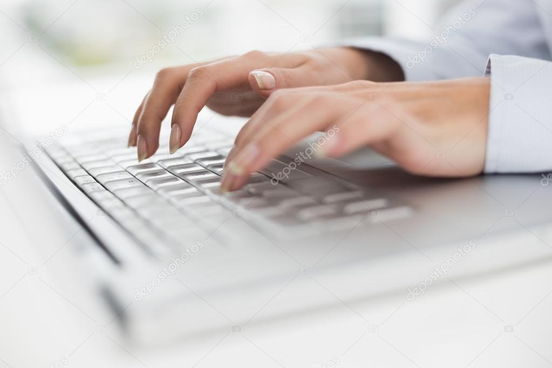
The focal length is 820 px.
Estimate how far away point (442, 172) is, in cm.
42.3
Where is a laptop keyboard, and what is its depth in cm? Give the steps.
Pixel: (198, 197)
Opposite edges: (49, 156), (408, 214)
Size in the image = √((408 - 49)² + (214 - 156)²) = 364 px
Real size ≈ 18.0 cm
Distance from the camera = focal length × real size / size in the image = 820 × 18.0 / 364 = 40.5 cm
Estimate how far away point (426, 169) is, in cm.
42.2
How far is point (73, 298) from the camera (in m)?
0.33
